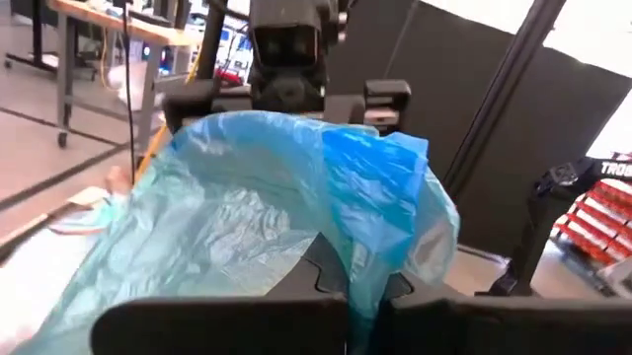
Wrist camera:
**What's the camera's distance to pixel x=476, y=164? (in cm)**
57.4 centimeters

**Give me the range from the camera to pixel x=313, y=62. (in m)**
0.239 meters

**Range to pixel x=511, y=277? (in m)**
0.701 meters

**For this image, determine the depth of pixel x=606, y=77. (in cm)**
235.7 centimeters

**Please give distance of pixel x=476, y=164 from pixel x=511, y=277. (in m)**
0.310 meters

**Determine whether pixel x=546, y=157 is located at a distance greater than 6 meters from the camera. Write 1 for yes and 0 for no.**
0

